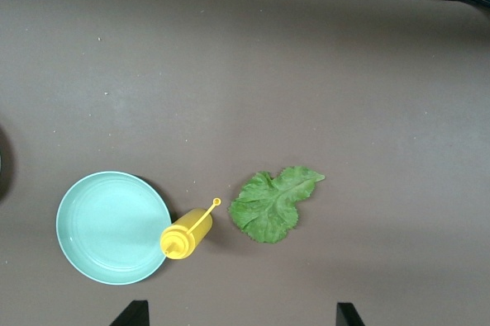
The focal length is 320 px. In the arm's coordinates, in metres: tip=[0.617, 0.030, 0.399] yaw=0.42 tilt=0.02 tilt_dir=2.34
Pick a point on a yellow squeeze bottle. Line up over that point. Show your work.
Yellow squeeze bottle: pixel (180, 237)
Where the gripper would land: (260, 207)
Error right in the picture ≈ -0.102 m
Error up in the picture ≈ -0.019 m
Picture right, in the arm's axes = (cos(yaw), sin(yaw)) = (cos(0.42), sin(0.42)) = (0.913, 0.408)
Picture up, in the arm's axes = (-sin(yaw), cos(yaw)) = (-0.408, 0.913)
Move = error right · picture right + error up · picture up = -0.102 · (0.913, 0.408) + (-0.019) · (-0.408, 0.913) = (-0.085, -0.059) m
Goal = tip + move = (0.617, 0.030) + (-0.085, -0.059) = (0.532, -0.029) m
Length of the move = √((-0.085)² + (-0.059)²) = 0.103 m
Lined up to begin with (within 0.02 m)? 0.103 ≥ 0.02, so no
